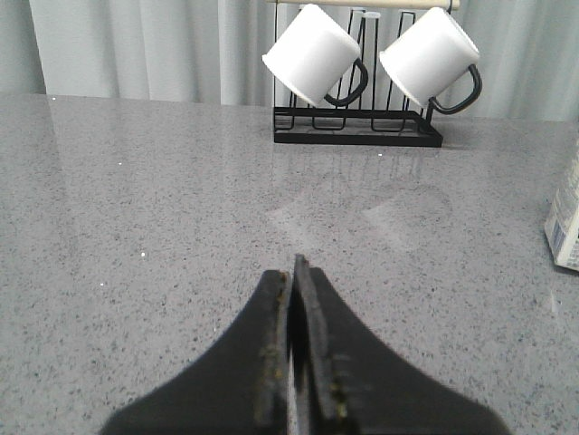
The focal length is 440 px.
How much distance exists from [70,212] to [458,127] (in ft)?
1.81

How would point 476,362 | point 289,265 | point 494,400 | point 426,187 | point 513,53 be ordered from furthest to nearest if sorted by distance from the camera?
point 513,53, point 426,187, point 289,265, point 476,362, point 494,400

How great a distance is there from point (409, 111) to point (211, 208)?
41.9 centimetres

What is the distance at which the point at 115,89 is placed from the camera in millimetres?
760

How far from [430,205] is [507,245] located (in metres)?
0.08

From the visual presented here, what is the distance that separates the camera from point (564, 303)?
30.9 cm

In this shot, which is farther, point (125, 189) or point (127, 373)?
point (125, 189)

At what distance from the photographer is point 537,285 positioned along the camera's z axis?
1.072 feet

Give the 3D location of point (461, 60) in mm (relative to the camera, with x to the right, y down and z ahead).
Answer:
(198, -158, 515)

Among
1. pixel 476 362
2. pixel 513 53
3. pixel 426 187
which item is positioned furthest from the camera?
pixel 513 53

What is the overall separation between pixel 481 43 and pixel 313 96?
368 mm

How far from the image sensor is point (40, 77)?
75.6cm

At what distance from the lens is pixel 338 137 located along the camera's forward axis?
58.5 centimetres

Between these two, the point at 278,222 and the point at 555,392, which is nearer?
the point at 555,392

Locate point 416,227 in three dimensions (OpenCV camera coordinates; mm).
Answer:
(113, 27, 397)

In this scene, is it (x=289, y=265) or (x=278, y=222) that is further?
(x=278, y=222)

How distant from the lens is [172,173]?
1.583 ft

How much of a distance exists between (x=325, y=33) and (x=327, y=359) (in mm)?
468

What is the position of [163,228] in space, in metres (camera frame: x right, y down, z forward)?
(-0.108, 0.027, 0.377)

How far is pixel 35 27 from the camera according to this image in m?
0.70

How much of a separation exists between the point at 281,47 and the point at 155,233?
10.80 inches

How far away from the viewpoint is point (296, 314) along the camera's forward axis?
110mm

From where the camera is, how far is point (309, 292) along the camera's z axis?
10.4 centimetres
